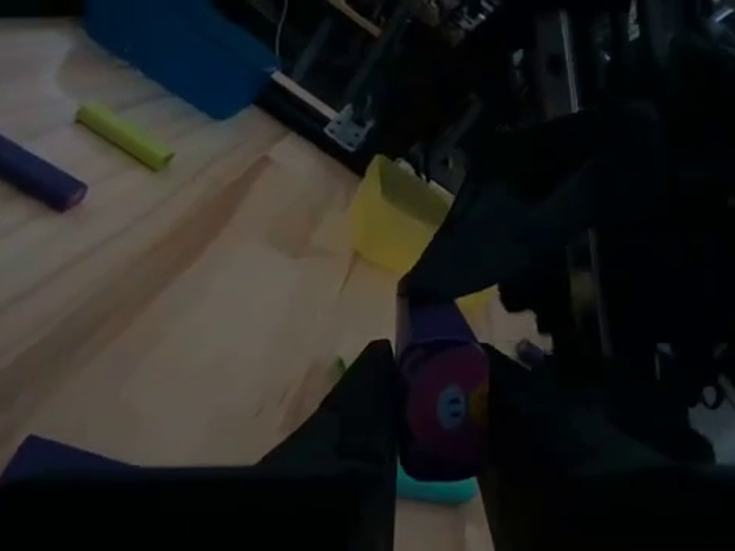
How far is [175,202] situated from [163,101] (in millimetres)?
171

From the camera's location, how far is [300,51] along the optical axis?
9.379ft

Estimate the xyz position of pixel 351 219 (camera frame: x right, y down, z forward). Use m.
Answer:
(-0.017, -0.063, 0.563)

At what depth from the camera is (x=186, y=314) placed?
33.2 cm

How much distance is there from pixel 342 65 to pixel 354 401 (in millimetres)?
3033

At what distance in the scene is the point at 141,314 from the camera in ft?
1.021

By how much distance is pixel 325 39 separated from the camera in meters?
2.751

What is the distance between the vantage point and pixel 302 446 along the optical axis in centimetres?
6.3

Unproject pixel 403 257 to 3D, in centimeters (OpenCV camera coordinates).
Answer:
(3.9, -1.9, 52.7)

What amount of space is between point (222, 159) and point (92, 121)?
122mm

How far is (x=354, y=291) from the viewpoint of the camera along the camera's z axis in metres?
0.470

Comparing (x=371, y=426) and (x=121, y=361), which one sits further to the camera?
(x=121, y=361)

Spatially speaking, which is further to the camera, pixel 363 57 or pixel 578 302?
pixel 363 57

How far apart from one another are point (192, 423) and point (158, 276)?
114 mm

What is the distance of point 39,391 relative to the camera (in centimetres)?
24.3

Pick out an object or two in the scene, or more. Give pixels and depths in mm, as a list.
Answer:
- purple block (444, 401): 83 mm

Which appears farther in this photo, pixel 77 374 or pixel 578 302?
pixel 77 374

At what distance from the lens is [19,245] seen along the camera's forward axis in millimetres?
297
